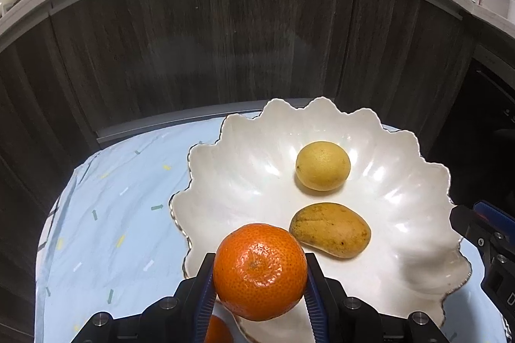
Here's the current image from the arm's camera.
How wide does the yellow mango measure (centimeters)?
Approximately 4.7 cm
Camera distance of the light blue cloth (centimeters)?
Approximately 23.9 cm
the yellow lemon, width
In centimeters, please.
Approximately 5.9 cm
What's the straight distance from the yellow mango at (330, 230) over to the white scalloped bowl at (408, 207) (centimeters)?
Approximately 12.1 cm
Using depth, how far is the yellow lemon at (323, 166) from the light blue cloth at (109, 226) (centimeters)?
Approximately 25.1 cm
